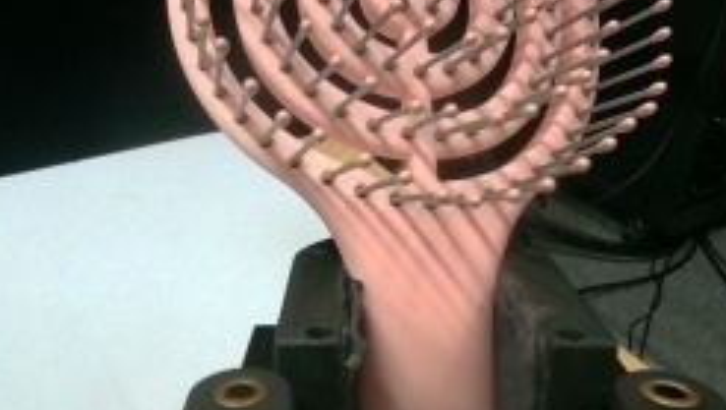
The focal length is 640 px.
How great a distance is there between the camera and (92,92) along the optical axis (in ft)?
1.814

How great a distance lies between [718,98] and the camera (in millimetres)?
1351

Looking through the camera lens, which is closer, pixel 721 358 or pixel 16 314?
pixel 16 314

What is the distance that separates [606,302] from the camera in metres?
1.383

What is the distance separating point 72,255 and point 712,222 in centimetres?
162.0

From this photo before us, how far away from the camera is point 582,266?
148.6 centimetres

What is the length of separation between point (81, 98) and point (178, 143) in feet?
0.367

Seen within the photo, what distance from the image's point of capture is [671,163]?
4.577 feet

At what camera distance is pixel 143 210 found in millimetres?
421

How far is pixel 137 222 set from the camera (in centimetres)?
40.9

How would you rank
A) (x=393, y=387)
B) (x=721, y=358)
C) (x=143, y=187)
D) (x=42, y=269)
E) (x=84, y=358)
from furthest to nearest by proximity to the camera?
1. (x=721, y=358)
2. (x=143, y=187)
3. (x=42, y=269)
4. (x=84, y=358)
5. (x=393, y=387)

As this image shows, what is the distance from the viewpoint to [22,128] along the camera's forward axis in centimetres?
53.7

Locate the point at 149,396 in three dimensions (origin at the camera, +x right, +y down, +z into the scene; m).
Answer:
(-0.098, 0.088, 0.285)

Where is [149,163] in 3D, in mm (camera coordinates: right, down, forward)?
(-159, -30, 477)

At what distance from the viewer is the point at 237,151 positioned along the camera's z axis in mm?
500

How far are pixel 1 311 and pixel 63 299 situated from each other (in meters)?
0.031

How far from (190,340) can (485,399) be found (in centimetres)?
25.7

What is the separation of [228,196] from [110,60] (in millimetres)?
198

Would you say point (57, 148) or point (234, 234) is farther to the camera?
point (57, 148)

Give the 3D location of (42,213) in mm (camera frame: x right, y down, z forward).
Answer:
(-208, 6, 412)

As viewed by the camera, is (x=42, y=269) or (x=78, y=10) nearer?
(x=42, y=269)

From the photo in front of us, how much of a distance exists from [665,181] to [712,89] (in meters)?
0.215

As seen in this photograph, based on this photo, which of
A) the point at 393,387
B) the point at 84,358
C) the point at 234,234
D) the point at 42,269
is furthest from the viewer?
the point at 234,234
